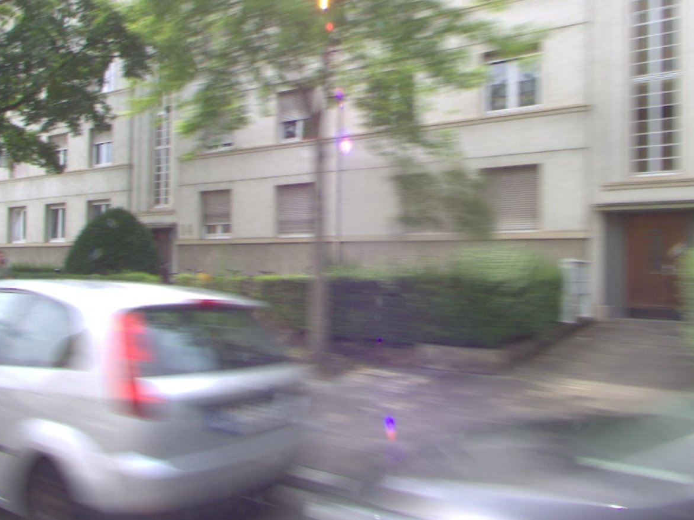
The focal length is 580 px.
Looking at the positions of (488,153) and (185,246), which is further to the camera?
(185,246)

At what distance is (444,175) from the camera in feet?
52.7

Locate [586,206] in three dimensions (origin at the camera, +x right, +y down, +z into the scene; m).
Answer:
(5.85, -1.25, 13.99)

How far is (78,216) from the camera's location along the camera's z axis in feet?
83.3

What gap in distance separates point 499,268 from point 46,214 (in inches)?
959

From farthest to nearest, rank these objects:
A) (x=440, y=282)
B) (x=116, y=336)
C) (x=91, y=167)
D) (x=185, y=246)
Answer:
(x=91, y=167)
(x=185, y=246)
(x=440, y=282)
(x=116, y=336)

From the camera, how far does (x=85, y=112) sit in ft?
52.9

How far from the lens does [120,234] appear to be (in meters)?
16.0

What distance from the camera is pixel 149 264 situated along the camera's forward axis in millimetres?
16329

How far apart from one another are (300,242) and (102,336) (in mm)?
15731

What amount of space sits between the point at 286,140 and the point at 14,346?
54.9ft

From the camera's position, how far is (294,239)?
1879 cm

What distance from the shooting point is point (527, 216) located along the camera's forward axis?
49.0 ft

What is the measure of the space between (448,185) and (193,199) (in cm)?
1012

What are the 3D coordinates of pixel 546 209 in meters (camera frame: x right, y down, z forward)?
(5.03, -1.23, 14.52)

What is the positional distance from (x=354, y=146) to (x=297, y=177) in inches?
91.4

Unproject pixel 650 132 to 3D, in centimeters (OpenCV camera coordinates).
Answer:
(847, -342, 1592)

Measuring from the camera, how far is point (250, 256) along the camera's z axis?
65.3ft

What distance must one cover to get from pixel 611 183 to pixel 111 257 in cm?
1290

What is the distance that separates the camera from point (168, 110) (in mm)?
8458

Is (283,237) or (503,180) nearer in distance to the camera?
(503,180)

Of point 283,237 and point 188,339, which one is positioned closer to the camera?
point 188,339

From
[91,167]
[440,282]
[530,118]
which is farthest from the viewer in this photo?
[91,167]
